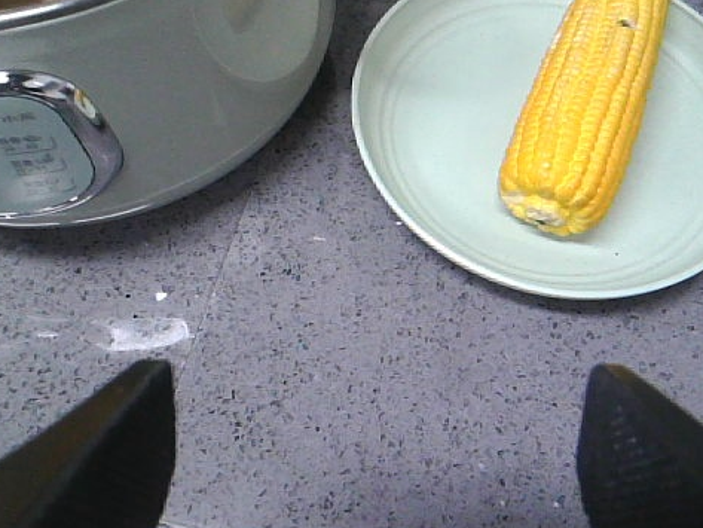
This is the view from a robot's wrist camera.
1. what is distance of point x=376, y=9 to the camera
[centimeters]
about 40.2 centimeters
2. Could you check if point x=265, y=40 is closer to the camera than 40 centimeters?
yes
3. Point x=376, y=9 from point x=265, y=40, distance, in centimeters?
about 13.8 centimeters
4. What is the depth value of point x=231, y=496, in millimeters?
about 291 millimeters
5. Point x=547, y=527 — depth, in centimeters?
about 28.5 centimeters
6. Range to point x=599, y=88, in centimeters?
about 31.3 centimeters
